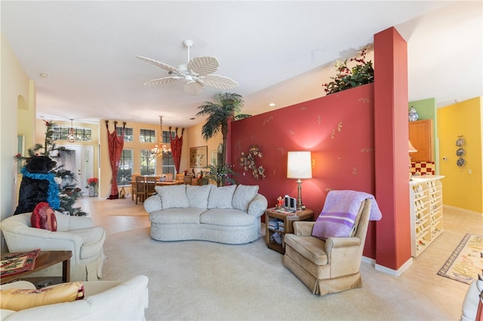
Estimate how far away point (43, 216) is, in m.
2.30
